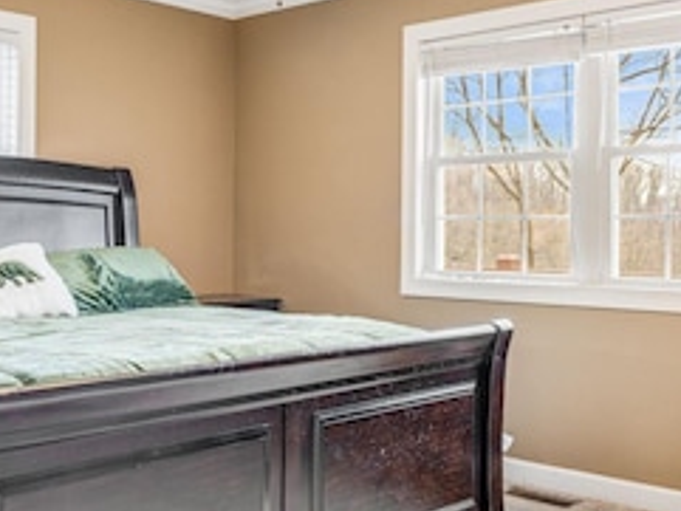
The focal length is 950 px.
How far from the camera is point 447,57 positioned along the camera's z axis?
4578 mm

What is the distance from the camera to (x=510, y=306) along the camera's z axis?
4.38 metres

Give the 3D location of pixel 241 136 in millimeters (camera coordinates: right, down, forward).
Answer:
(-575, -692, 5550)

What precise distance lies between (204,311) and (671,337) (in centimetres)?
190

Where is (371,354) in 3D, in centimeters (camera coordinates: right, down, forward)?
(9, 29, 281)

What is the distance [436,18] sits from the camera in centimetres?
461

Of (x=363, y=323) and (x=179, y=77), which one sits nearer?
(x=363, y=323)

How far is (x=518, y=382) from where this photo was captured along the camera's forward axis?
4343 mm

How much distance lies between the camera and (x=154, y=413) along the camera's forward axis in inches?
88.2

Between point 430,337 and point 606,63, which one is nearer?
point 430,337

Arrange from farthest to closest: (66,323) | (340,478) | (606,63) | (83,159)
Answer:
(83,159) → (606,63) → (66,323) → (340,478)

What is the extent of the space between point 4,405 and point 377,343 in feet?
3.96

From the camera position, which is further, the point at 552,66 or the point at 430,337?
the point at 552,66

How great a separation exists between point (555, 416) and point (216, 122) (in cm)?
258

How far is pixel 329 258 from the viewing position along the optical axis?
511 centimetres

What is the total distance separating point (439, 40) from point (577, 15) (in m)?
0.74

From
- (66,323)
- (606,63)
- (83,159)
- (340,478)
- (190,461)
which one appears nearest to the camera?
(190,461)

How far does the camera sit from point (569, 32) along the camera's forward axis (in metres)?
4.13

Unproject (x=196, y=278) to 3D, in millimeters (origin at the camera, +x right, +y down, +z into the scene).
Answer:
(-820, 129, 5425)

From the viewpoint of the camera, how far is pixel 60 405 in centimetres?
203

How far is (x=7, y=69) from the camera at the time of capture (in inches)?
181

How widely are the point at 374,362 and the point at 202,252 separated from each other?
2.79 metres

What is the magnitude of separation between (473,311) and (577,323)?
1.81 ft
